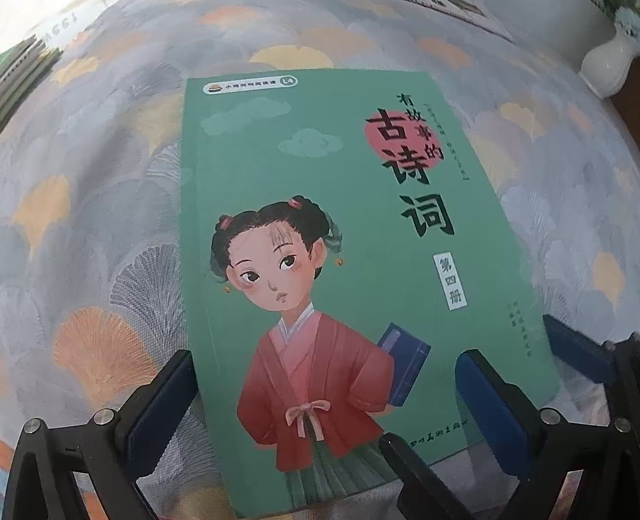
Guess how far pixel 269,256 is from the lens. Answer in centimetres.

12.5 centimetres

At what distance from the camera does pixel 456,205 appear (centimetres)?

15.0 centimetres

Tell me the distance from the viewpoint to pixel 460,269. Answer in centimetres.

13.6 centimetres

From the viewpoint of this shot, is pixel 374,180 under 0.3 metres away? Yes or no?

Yes

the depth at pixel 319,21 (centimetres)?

20.7 centimetres

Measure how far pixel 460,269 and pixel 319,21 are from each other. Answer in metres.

0.237 metres

